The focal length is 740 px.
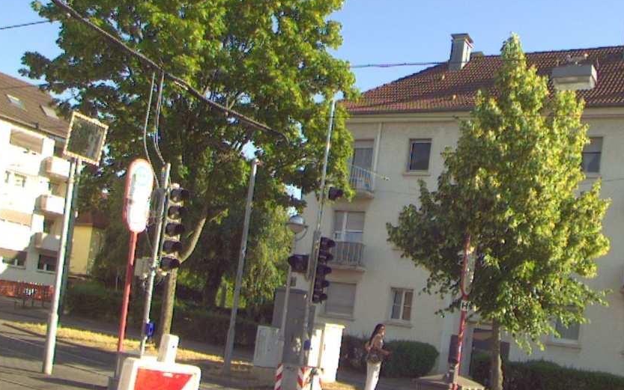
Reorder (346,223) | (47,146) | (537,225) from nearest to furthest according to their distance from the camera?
(537,225)
(346,223)
(47,146)

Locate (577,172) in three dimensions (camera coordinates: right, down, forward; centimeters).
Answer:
(555, -44, 1557)

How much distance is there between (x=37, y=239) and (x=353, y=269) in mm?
34515

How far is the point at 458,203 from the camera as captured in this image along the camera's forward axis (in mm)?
14193

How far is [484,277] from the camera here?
48.8ft

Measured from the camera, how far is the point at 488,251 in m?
15.5

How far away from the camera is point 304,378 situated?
1474 cm

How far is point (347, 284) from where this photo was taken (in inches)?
1194

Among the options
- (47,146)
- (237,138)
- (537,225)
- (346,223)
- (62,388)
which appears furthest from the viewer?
(47,146)

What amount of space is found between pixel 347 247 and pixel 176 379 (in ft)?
49.3

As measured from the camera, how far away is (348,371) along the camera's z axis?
24.9m

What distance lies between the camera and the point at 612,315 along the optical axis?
24.6 metres

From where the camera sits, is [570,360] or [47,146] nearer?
[570,360]

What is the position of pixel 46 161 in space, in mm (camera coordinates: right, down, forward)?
(-19834, -2254, 56804)

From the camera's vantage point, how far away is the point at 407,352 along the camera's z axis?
2472 cm

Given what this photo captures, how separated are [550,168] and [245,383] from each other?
7.58 meters

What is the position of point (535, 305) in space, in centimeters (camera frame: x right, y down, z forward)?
(483, 230, 1568)

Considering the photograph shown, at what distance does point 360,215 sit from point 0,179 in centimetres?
3346

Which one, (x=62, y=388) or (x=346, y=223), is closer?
(x=62, y=388)

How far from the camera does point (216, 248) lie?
4003 centimetres

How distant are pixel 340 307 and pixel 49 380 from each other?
62.6 feet

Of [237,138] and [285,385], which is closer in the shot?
[285,385]

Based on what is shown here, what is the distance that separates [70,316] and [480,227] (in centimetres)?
2321
